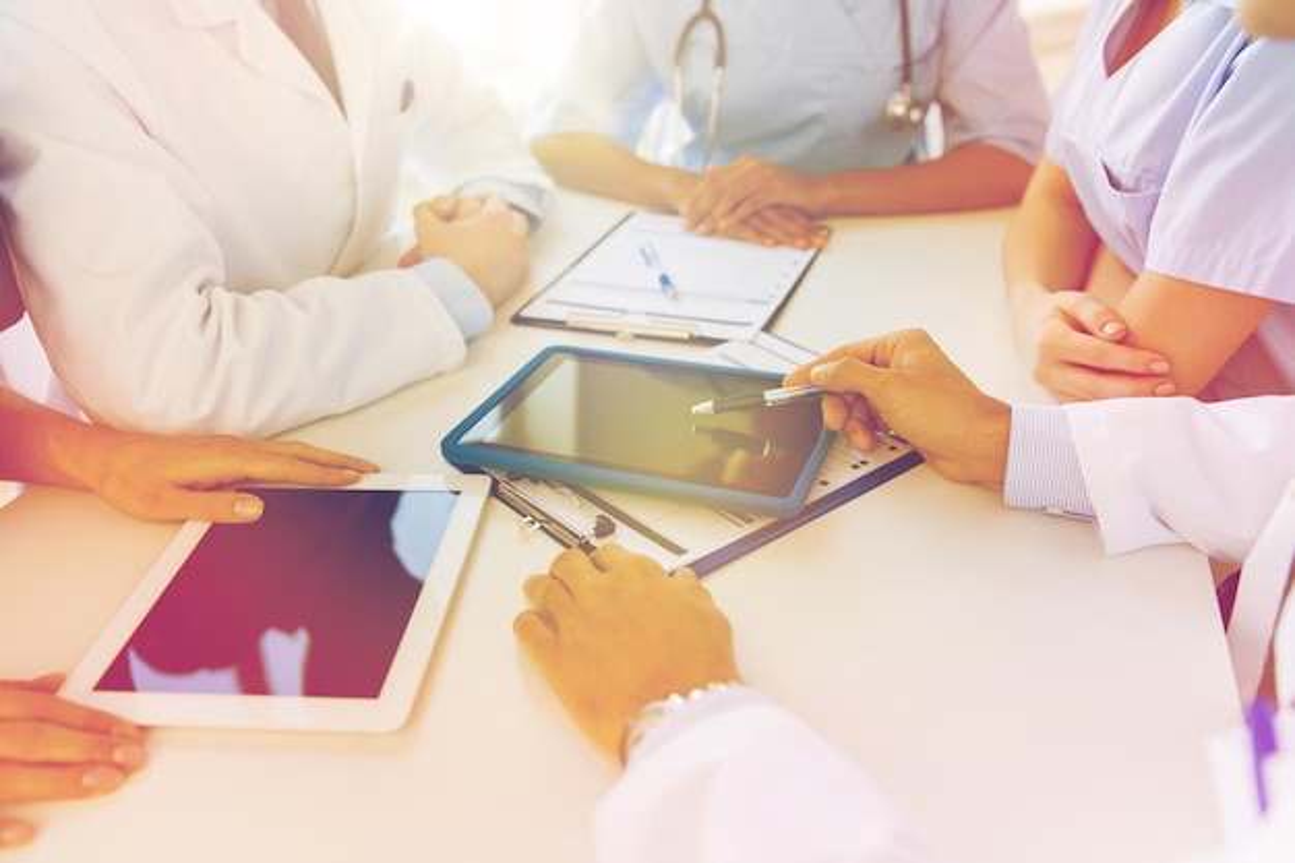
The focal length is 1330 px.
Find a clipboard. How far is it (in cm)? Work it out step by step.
Location: (698, 520)
Endpoints: (524, 528), (909, 445)
Apparent size = sqrt((909 - 524)^2 + (528 - 445)^2) = 394 px
Real size ≈ 23.3 cm
Depth = focal length * real size / apparent size = 1330 * 23.3 / 394 = 78.7 cm
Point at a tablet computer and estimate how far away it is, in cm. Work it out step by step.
Location: (290, 611)
Endpoints: (71, 698), (472, 537)
Apparent size = sqrt((472 - 71)^2 + (698 - 537)^2) = 432 px
Real size ≈ 23.5 cm
Depth = focal length * real size / apparent size = 1330 * 23.5 / 432 = 72.3 cm
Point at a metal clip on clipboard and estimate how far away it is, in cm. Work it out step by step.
Location: (634, 328)
Endpoints: (567, 321), (696, 334)
Apparent size = sqrt((696 - 567)^2 + (334 - 321)^2) = 130 px
Real size ≈ 9.5 cm
Depth = focal length * real size / apparent size = 1330 * 9.5 / 130 = 97.2 cm
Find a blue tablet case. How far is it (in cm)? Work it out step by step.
Location: (665, 433)
Endpoints: (458, 425), (826, 450)
Apparent size = sqrt((826 - 458)^2 + (450 - 425)^2) = 369 px
Real size ≈ 22.7 cm
Depth = focal length * real size / apparent size = 1330 * 22.7 / 369 = 81.8 cm
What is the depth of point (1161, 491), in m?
0.75
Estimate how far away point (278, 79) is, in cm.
98.0
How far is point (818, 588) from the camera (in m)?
0.73
